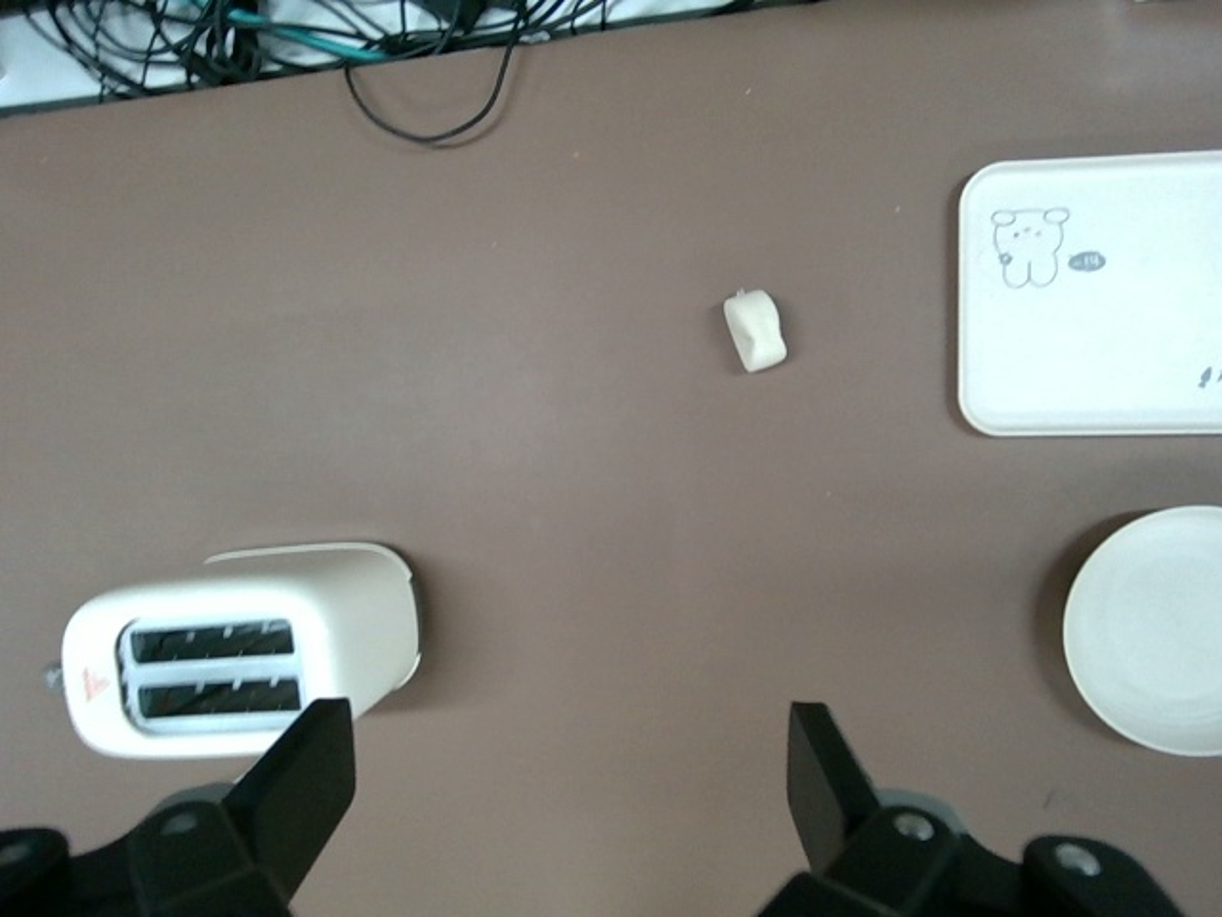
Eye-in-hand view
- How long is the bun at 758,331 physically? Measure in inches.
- 2.6 inches
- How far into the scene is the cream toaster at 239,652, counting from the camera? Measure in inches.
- 22.1 inches
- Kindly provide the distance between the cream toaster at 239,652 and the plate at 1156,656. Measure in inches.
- 28.8 inches
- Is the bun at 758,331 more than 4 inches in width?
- No
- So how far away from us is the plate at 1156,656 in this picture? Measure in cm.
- 60.0 centimetres
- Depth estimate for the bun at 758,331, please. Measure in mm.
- 609 millimetres
